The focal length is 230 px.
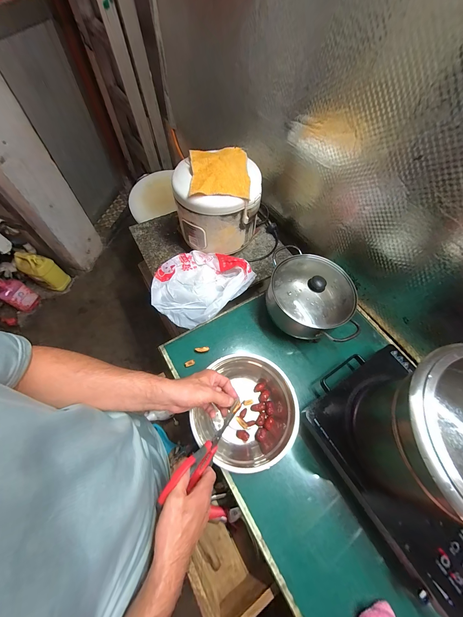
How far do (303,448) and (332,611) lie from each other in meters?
0.255

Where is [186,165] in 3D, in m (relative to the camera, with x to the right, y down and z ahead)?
(-0.128, -0.410, 0.647)

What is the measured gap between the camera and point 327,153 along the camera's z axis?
596 millimetres

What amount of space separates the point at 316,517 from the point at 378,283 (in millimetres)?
590

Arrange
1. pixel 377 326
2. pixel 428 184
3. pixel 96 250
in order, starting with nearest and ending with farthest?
pixel 428 184 → pixel 377 326 → pixel 96 250

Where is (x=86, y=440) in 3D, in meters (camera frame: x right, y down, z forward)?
(-0.174, 0.158, 0.271)

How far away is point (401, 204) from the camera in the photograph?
19.85 inches

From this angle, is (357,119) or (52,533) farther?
(357,119)

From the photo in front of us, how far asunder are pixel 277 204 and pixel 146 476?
0.907 meters

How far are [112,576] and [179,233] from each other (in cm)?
83.7

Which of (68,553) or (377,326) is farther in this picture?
(377,326)

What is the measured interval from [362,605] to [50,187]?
1.958 meters

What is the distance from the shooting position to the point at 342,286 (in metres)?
0.577

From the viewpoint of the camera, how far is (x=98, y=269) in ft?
5.601

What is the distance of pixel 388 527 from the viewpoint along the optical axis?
0.430 meters

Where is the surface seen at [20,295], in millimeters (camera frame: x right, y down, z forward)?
(-1362, -85, 1456)

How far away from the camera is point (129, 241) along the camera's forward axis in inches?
72.60

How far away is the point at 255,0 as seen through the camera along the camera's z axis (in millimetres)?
563

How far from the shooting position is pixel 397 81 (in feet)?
1.363

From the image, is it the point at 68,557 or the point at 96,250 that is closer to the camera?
the point at 68,557

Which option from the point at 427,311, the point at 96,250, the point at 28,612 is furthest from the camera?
the point at 96,250

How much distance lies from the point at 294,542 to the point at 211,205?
0.777m

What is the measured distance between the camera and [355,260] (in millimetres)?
679
